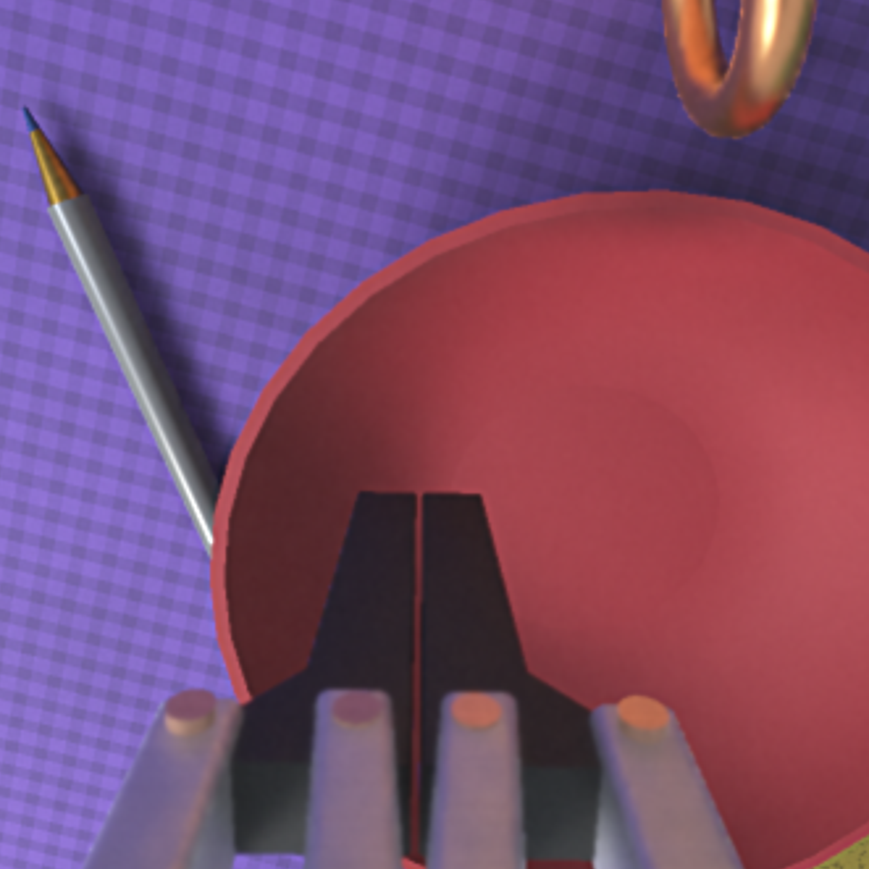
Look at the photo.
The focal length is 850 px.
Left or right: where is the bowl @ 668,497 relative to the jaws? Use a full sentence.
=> The bowl @ 668,497 lies to the gripper's right.
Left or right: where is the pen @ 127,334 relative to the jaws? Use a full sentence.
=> The pen @ 127,334 lies to the gripper's left.
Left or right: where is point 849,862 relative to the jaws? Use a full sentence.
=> Point 849,862 lies to the gripper's right.
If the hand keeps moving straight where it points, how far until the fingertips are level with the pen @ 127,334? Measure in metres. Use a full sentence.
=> Depth-wise, along the approach, the pen @ 127,334 lies in front of the fingers by 0.071 metres.
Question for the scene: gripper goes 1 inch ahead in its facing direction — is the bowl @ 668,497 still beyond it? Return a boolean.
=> True
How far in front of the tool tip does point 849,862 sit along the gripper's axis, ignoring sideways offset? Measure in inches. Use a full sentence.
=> Counting only the direction the gripper points, point 849,862 is ahead of the jaw tips by 2.3 inches.
